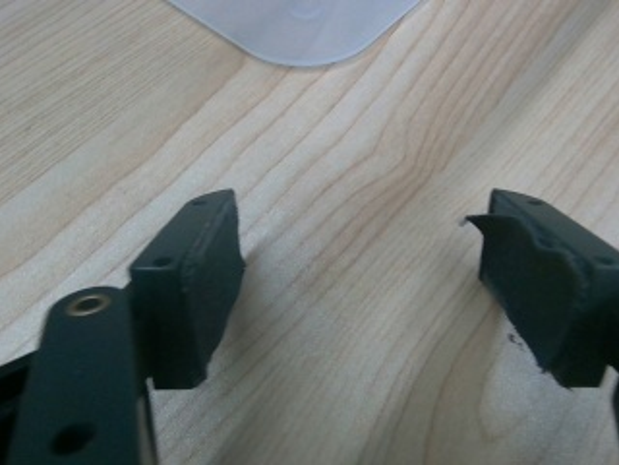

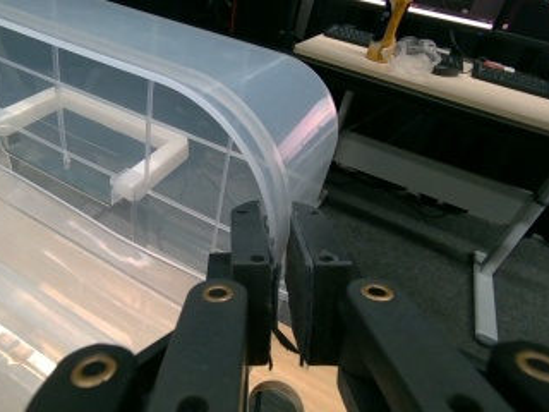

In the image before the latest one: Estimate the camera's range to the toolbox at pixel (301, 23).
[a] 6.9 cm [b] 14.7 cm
[b] 14.7 cm
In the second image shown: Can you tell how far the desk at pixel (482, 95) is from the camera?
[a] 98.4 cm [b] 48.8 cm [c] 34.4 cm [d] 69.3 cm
[a] 98.4 cm
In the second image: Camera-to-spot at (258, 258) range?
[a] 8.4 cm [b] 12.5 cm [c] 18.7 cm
[a] 8.4 cm
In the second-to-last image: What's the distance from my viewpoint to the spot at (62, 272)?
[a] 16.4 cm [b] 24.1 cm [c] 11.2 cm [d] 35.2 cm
[c] 11.2 cm
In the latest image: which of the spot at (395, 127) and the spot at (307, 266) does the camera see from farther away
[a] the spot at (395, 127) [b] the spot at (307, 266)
[a] the spot at (395, 127)
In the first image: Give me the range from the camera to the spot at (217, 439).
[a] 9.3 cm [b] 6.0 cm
[a] 9.3 cm
